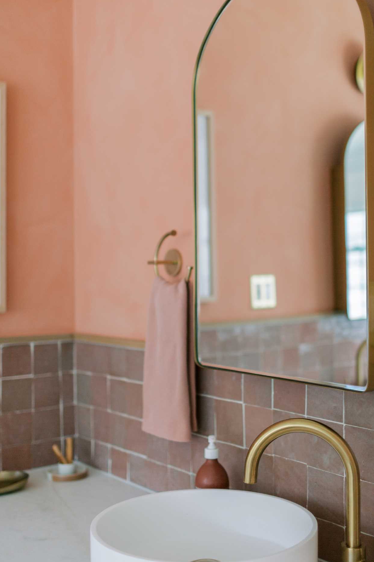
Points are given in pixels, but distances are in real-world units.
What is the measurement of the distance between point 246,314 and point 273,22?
0.62 metres

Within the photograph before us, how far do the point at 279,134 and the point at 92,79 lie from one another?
85 cm

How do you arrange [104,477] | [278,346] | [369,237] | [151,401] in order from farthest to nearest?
[104,477]
[151,401]
[278,346]
[369,237]

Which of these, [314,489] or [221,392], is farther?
[221,392]

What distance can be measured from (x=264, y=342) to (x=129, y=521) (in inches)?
17.6

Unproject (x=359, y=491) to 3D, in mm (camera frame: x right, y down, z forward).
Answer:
(277, 339, 1053)

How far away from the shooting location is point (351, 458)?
1.06 m

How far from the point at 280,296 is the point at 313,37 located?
1.71 ft

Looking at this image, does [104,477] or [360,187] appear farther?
[104,477]

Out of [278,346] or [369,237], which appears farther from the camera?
[278,346]

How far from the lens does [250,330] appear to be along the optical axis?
1445 millimetres

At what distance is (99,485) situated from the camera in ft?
5.95

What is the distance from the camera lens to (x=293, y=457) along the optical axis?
1.32m

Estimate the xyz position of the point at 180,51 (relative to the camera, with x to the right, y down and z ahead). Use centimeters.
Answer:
(-2, -57, 163)

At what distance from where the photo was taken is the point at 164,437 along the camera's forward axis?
1562 millimetres

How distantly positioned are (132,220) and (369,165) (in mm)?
869

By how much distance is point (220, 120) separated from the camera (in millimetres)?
1504

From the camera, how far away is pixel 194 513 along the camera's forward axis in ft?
4.28

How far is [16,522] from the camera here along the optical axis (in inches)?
60.7

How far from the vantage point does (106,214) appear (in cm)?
194

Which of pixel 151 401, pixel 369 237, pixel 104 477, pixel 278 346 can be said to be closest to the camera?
pixel 369 237

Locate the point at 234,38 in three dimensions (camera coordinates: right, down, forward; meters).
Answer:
(0.10, -0.54, 1.44)

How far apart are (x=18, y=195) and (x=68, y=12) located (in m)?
0.62
